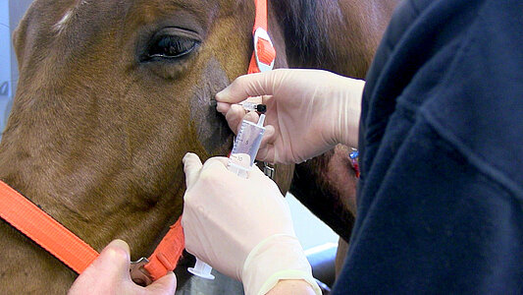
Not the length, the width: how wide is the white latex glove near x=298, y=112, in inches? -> about 3.6 in
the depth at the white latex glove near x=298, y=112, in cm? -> about 71.3 cm
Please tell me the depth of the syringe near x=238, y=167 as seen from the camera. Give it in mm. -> about 649 mm
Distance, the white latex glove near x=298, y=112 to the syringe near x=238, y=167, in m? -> about 0.103 m
